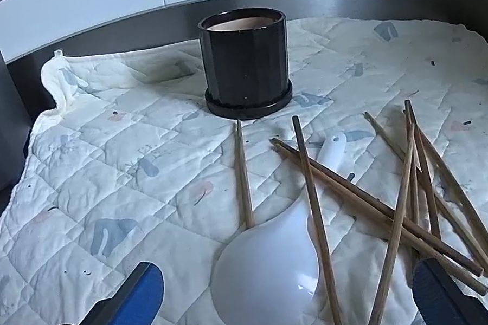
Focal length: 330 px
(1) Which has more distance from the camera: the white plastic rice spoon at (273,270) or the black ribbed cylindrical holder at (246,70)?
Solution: The black ribbed cylindrical holder.
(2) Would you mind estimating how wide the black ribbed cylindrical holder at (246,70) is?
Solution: 9.7 cm.
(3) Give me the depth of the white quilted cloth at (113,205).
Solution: 28.5 cm.
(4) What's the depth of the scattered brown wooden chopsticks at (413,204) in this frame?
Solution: 26.2 cm.
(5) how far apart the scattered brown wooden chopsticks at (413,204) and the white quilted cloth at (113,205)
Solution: 27.0 cm.
